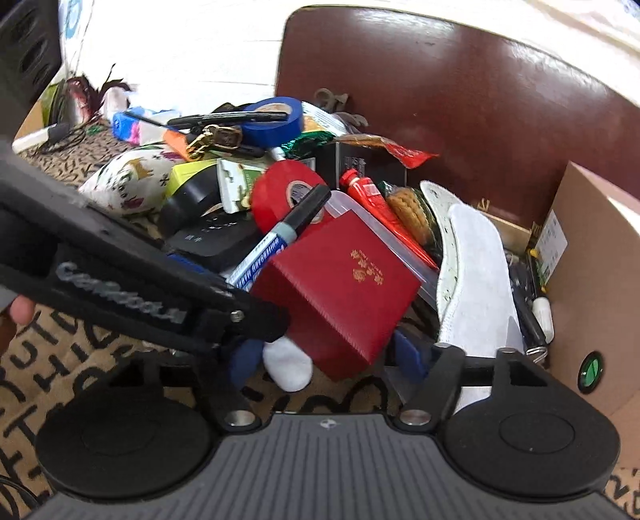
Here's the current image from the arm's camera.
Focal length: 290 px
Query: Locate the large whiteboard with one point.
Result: I can't tell, because I don't see any large whiteboard.
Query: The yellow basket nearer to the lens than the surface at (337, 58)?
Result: I can't spot any yellow basket.
